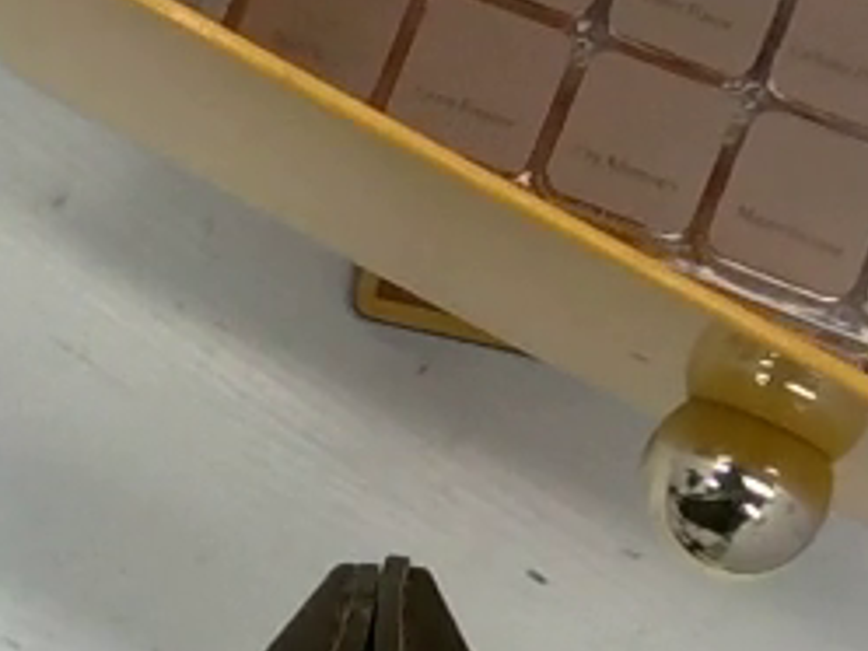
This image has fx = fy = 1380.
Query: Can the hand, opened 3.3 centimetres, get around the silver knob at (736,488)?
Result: yes
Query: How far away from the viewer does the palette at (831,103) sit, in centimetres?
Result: 17.0 centimetres
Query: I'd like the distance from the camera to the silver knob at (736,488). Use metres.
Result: 0.156 metres
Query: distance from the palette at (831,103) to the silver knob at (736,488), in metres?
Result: 0.052 metres
